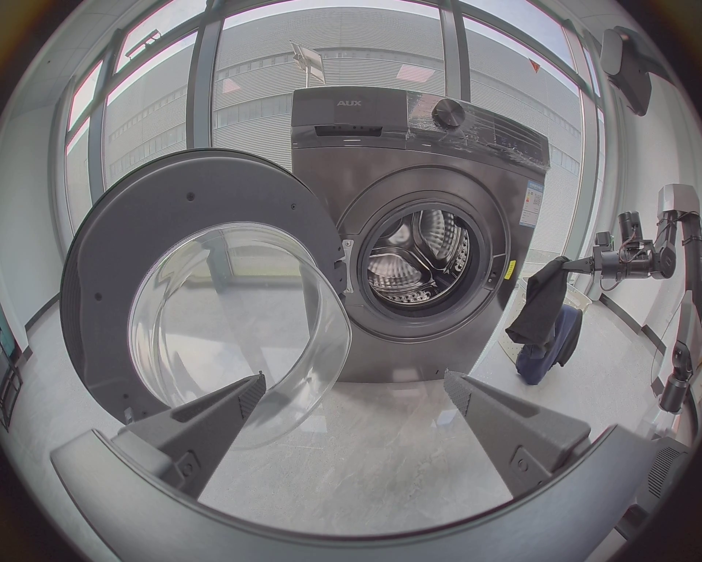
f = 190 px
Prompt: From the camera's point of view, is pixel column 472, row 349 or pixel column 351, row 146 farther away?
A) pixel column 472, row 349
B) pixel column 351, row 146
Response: A)

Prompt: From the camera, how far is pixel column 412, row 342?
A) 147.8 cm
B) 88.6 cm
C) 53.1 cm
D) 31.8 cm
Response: C)

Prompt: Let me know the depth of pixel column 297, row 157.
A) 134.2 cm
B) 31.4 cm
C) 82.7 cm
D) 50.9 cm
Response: B)

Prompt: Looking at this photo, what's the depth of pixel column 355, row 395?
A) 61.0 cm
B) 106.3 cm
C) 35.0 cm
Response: A)

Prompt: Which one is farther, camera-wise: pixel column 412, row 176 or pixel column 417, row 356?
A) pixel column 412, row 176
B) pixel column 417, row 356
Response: B)

